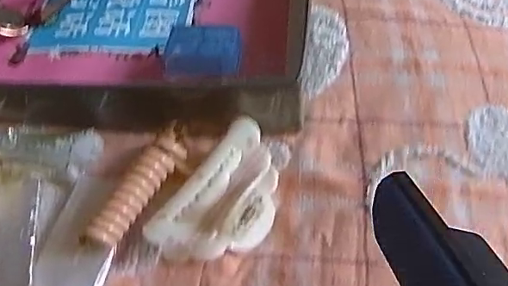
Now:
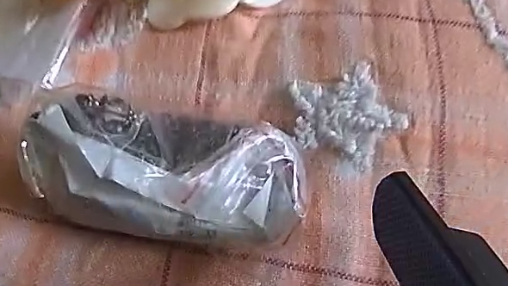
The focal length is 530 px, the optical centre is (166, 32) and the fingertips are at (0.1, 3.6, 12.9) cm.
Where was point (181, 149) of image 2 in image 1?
out of view
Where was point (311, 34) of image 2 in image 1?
[276, 273]
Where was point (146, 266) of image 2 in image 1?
out of view
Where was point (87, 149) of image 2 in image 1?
out of view
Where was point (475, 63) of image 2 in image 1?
out of view
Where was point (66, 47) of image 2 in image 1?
[103, 277]
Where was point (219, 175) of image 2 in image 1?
out of view
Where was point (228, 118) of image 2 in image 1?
out of view
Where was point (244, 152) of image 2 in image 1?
out of view
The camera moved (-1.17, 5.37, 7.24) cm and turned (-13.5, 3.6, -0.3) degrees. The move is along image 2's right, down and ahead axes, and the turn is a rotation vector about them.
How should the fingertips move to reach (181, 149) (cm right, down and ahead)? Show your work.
Same point in image 1: out of view, so can't triangulate
Depth by eye ≈ 12.9 cm
Right of the camera = (x - centre x) × depth / focal length = (181 - 166) × 12.9 / 530 = 0.4 cm
Down from the camera = (y - centre y) × depth / focal length = (149 - 32) × 12.9 / 530 = 2.8 cm
From the fingertips = (right, down, depth) - fingertips = (0.4, 2.8, 12.9) - (0.1, 3.6, 12.9) = (0.3, -0.8, 0.0) cm
Is that point where the fingertips would close? yes
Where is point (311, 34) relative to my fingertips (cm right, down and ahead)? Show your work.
Same point in image 1: (276, 273)
Lens distortion: too large to triangulate
Depth by eye ≈ 16.5 cm
Right of the camera = (x - centre x) × depth / focal length = (311 - 166) × 16.5 / 530 = 4.5 cm
Down from the camera = (y - centre y) × depth / focal length = (34 - 32) × 16.5 / 530 = 0.1 cm
From the fingertips = (right, down, depth) - fingertips = (4.5, 0.1, 16.5) - (0.1, 3.6, 12.9) = (4.4, -3.5, 3.6) cm
Is that point where the fingertips would close? no
